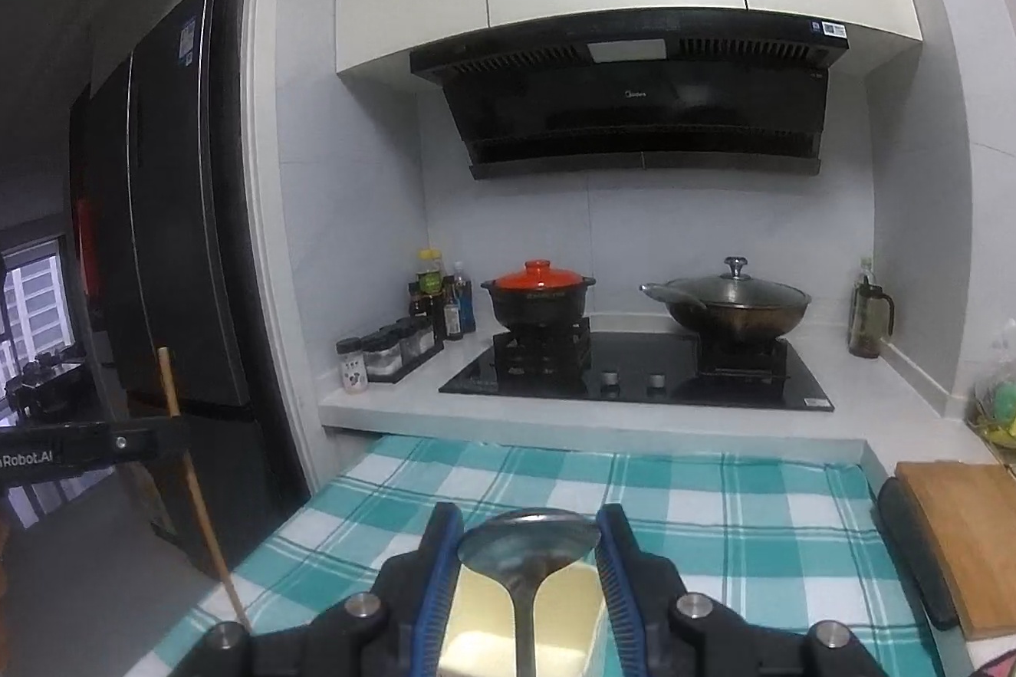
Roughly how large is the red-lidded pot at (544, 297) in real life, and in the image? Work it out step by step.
Physical span ≈ 20.1 cm
Edges: (491, 297), (585, 291)
Span in the image = sqrt((585 - 491)^2 + (297 - 291)^2) = 94 px
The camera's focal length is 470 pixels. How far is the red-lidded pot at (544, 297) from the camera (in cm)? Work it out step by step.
Depth = focal length * physical span / span in the image = 470 * 20.1 / 94 = 100.5 cm
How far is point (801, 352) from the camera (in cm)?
97.4
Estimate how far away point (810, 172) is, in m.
0.887
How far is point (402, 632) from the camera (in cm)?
7.3
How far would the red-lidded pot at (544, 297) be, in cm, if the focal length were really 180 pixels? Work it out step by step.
Depth = focal length * physical span / span in the image = 180 * 20.1 / 94 = 38.5 cm
